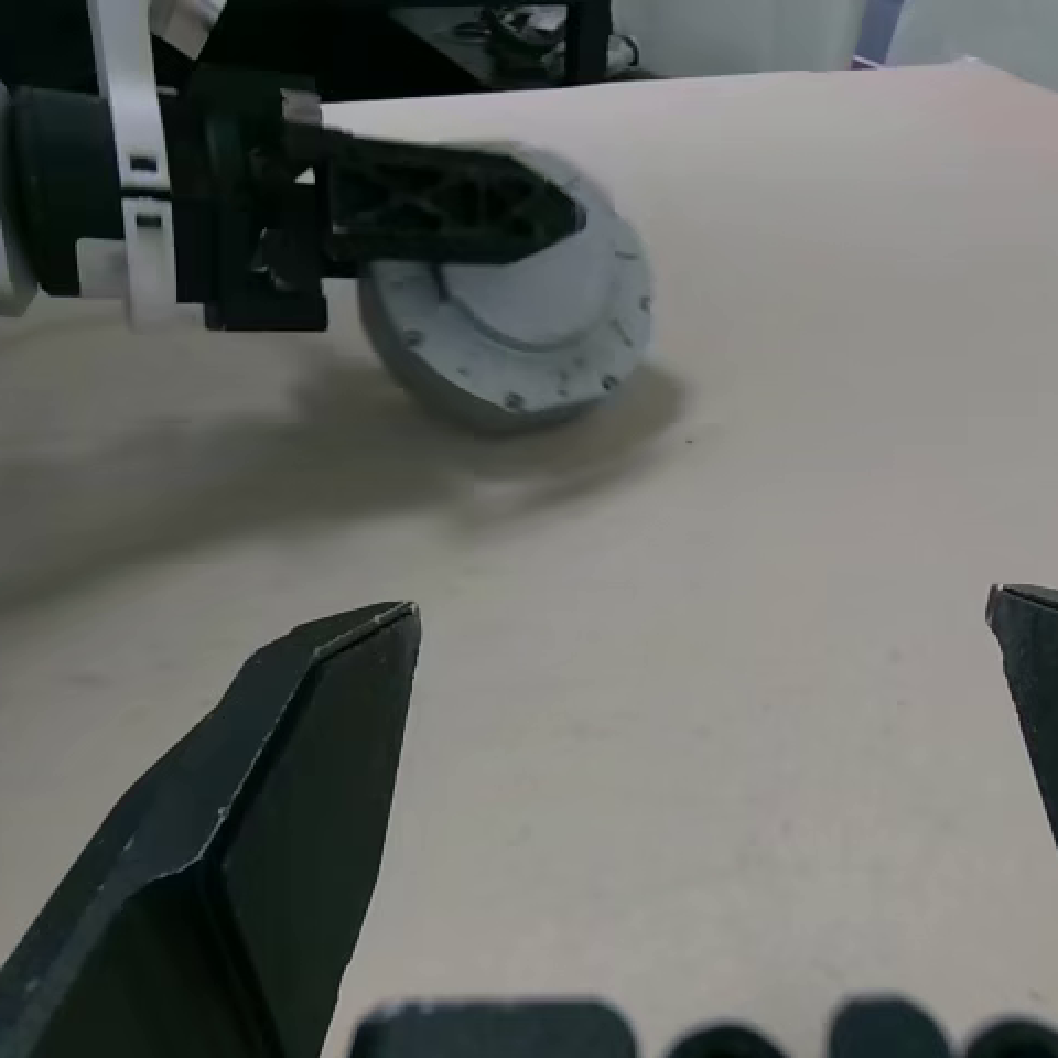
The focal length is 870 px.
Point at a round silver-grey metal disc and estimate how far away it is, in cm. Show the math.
Location: (510, 347)
Edges: (414, 398), (616, 214)
Apparent span = √((616 − 414)² + (398 − 214)²) = 273 px
True span ≈ 8.5 cm
Distance from the camera = focal length × true span / apparent span = 870 × 8.5 / 273 = 27.1 cm
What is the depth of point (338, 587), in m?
0.218
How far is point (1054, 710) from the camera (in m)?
0.089
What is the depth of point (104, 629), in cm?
20.5
